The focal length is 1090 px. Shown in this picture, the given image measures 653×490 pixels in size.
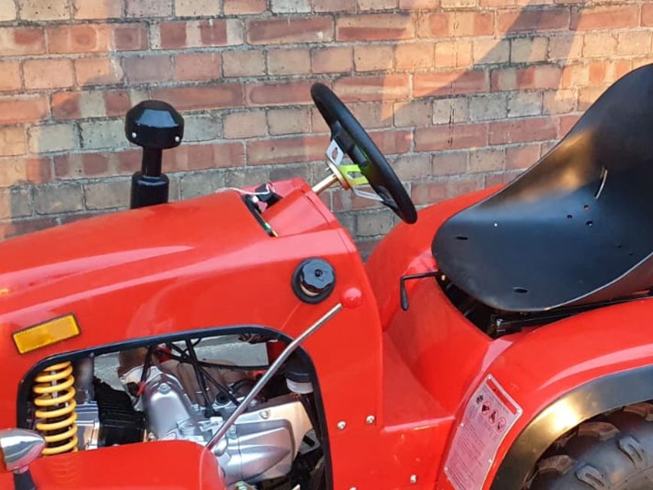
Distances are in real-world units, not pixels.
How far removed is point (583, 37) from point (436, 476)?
99.6 inches

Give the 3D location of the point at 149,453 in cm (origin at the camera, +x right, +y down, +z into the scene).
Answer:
(-40, 48, 255)

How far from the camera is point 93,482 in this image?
244cm

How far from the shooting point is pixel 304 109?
4458 mm

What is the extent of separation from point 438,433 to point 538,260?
0.59 m

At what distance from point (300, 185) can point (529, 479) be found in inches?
37.6

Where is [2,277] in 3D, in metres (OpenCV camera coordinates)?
(-0.74, 0.08, 2.61)

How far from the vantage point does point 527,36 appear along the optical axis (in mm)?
4620

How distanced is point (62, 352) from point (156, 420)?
325mm

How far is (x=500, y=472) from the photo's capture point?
261 centimetres

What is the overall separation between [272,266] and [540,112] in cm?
250

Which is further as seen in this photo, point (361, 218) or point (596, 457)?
point (361, 218)

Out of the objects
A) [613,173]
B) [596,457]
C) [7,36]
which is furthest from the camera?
[7,36]

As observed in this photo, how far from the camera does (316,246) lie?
2646 millimetres

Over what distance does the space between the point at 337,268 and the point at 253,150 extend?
193 cm

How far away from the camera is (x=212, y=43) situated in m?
4.28

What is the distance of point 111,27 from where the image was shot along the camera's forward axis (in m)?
4.16

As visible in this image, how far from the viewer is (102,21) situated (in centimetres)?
415

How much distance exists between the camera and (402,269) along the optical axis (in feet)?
10.7

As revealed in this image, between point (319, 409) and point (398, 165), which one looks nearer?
point (319, 409)

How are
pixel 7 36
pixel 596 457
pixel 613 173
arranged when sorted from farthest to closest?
pixel 7 36
pixel 613 173
pixel 596 457

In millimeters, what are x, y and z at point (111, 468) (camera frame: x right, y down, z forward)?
(-477, 502, 2488)
